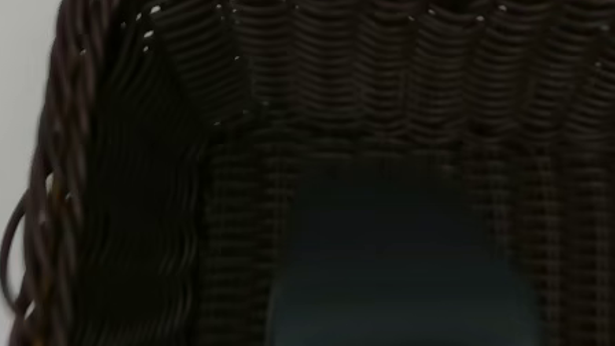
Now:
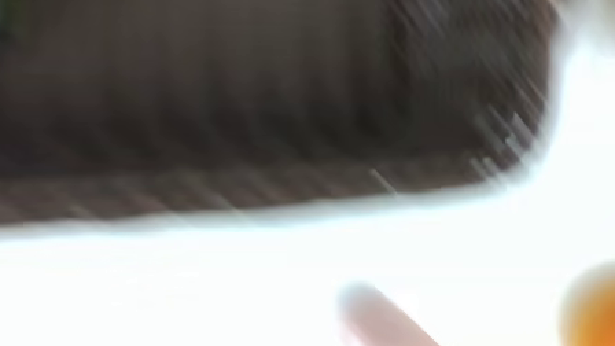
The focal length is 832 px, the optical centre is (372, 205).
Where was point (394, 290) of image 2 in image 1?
out of view
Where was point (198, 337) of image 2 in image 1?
out of view
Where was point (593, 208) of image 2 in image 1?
out of view
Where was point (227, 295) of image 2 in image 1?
out of view
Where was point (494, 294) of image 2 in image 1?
out of view
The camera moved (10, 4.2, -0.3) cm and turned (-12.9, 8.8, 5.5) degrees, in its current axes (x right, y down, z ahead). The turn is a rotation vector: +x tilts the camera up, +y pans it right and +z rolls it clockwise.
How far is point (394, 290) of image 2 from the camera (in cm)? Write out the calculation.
Match in image 1: out of view, so can't triangulate
Depth ≈ 36.6 cm
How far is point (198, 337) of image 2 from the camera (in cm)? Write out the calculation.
Match in image 1: out of view, so can't triangulate
Depth ≈ 34.5 cm
